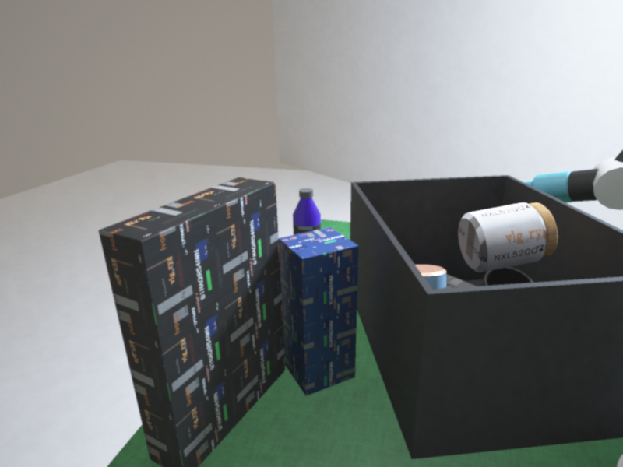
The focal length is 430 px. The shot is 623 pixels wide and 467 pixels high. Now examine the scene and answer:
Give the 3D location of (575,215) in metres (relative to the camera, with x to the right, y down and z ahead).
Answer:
(0.383, -0.026, 0.619)

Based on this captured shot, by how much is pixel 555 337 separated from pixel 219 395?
1.232ft

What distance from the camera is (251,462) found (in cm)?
49.4

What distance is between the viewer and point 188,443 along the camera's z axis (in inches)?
18.37

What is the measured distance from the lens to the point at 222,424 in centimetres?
51.7

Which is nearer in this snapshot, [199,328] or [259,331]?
[199,328]

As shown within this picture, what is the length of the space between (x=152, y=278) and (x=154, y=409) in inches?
6.48

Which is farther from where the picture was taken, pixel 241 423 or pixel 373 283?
pixel 373 283

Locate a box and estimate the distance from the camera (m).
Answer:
[319, 307], 0.546 m

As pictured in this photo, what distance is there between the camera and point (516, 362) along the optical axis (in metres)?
0.454

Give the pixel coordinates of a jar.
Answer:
(507, 236)

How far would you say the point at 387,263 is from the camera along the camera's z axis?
55.4 cm

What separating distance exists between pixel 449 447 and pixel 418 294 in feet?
0.651

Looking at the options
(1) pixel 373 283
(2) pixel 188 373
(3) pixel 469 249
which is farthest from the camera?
(1) pixel 373 283

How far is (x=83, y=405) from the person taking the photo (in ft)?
6.052

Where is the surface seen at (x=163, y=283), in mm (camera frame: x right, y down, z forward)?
(-136, 46, 394)

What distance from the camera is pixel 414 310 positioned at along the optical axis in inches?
17.83

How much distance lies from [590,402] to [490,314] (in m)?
0.190

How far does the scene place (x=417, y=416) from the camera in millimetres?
470
